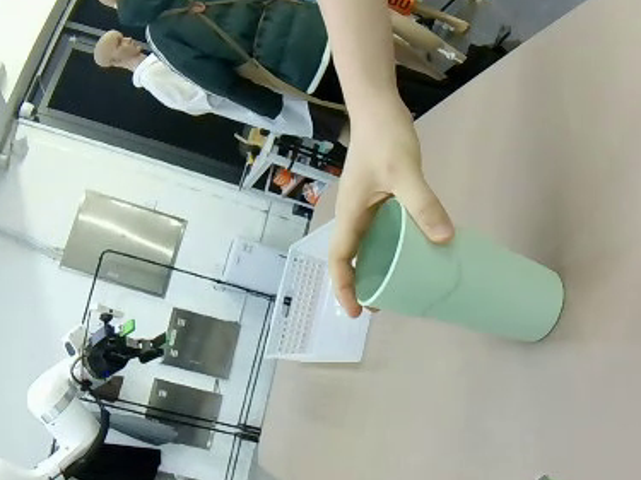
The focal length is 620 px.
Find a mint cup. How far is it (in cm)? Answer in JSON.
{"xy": [467, 282], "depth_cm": 45.6}
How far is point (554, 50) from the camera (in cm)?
60.3
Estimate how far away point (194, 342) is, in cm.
423.4
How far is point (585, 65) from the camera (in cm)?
54.4
